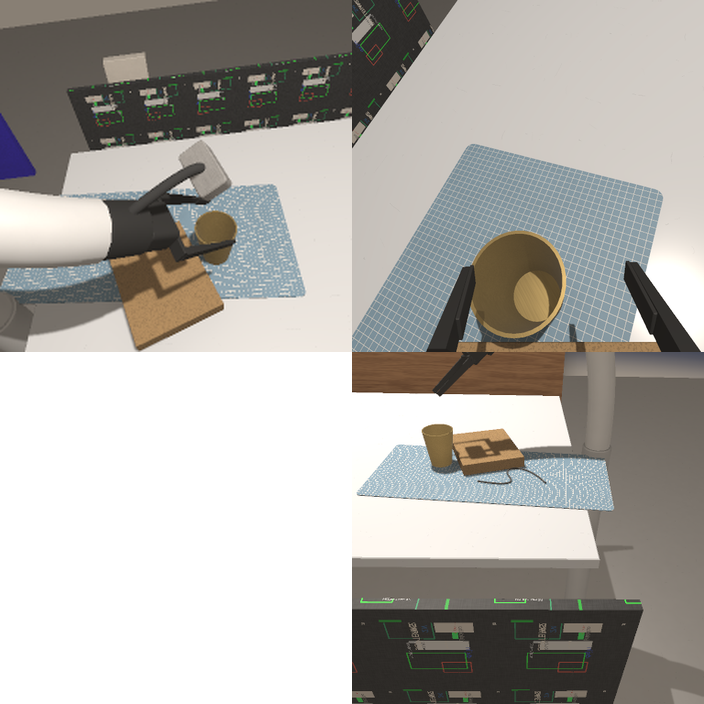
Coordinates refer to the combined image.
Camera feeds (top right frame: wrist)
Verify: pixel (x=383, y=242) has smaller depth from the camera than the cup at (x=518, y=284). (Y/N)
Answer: N
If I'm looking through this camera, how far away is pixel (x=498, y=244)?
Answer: The camera is 0.260 meters from pixel (x=498, y=244).
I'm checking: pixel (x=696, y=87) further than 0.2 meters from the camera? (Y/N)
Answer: Y
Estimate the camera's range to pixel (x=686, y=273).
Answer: Somewhere near 0.298 meters.
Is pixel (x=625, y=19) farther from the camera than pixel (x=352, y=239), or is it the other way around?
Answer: That would be pixel (x=625, y=19).
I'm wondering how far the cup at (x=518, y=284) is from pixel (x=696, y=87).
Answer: Just about 0.380 meters.
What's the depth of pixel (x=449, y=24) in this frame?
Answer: That's 0.662 meters.
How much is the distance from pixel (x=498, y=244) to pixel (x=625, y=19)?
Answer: roughly 0.499 meters
